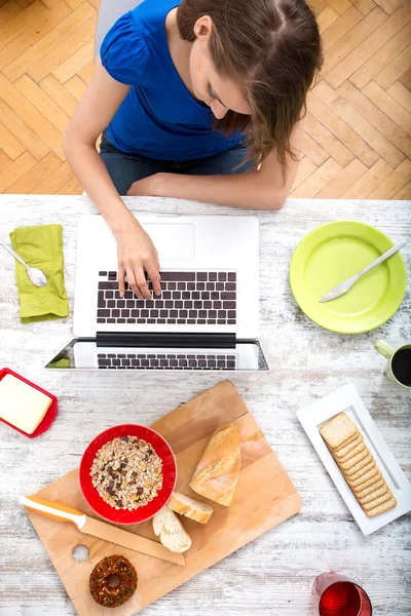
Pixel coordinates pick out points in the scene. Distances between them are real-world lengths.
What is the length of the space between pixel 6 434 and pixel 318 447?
2.01 feet

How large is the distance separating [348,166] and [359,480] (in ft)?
3.66

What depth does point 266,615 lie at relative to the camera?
1.05 m

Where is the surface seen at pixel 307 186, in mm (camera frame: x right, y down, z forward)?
(338, -402, 1808)

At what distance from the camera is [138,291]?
1054 millimetres

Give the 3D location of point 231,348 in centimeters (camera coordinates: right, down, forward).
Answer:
(5, 8, 105)

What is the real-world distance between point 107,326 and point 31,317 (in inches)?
6.5

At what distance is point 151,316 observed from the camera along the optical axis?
1057 millimetres

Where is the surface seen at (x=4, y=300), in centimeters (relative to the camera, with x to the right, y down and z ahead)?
(-40, -2, 110)

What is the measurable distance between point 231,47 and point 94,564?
937 mm

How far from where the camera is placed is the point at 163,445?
104cm

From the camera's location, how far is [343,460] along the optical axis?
3.47 feet

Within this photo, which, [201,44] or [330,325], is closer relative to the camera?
[201,44]

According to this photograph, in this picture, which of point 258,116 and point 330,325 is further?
point 330,325

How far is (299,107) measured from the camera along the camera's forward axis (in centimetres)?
86

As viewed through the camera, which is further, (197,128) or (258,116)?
(197,128)

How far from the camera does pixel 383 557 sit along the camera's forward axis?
3.46ft

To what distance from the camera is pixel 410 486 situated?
1068 mm

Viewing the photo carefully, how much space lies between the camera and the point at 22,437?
108 cm

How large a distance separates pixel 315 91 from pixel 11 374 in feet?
4.45

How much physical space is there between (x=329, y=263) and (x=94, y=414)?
0.56m
